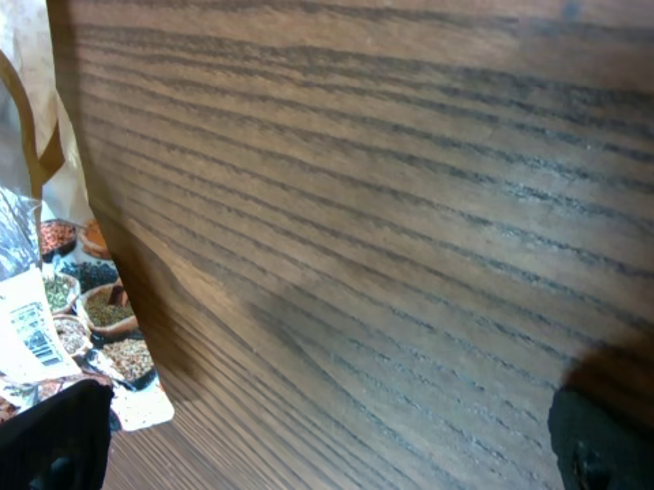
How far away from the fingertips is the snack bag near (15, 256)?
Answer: The gap is 13.1 centimetres.
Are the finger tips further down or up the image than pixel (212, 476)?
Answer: The finger tips are further up in the image.
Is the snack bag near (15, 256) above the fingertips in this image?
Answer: Yes.
